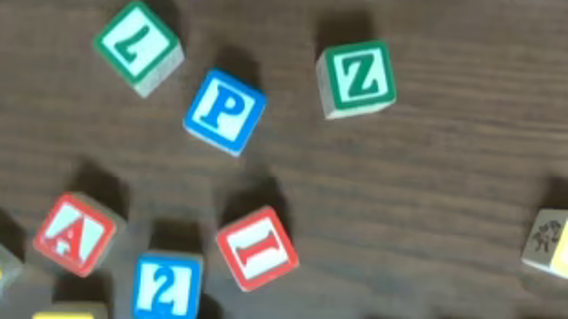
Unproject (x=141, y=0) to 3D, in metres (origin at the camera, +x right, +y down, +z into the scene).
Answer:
(-0.073, -0.081, 0.307)

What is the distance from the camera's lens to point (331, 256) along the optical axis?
308 mm

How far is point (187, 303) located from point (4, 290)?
0.099 meters

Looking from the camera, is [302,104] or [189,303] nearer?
[189,303]

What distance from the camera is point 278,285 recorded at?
1.000 ft

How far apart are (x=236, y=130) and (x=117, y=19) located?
75mm

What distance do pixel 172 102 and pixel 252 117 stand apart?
0.052 meters

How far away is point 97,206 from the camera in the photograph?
28.5 cm

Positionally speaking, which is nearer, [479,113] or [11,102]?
[11,102]

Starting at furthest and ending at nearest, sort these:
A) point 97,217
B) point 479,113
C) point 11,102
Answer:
point 479,113, point 11,102, point 97,217

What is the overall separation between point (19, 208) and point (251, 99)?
0.132 metres

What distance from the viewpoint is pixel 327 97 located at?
0.965ft

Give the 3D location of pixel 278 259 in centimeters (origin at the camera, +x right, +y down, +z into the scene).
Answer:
(-0.3, 4.7, 27.6)

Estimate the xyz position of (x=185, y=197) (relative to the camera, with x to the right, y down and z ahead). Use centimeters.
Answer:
(-5.1, 2.0, 30.3)

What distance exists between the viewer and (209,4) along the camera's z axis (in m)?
0.310

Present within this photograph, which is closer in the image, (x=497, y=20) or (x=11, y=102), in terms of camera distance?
(x=11, y=102)

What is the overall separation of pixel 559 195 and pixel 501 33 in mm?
91

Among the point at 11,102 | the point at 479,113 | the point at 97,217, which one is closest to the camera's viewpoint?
the point at 97,217

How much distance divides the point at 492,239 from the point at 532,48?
103 mm

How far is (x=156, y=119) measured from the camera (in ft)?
0.999

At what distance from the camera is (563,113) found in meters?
0.323

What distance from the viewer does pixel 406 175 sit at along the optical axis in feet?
1.030

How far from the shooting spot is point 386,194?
0.313m
